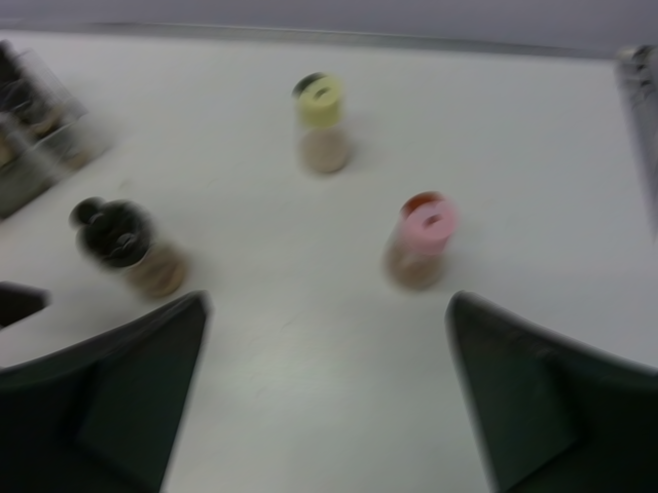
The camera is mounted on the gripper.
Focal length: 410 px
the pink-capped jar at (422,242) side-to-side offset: 3.1 inches to the right.
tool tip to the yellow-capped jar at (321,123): 11.8 inches.
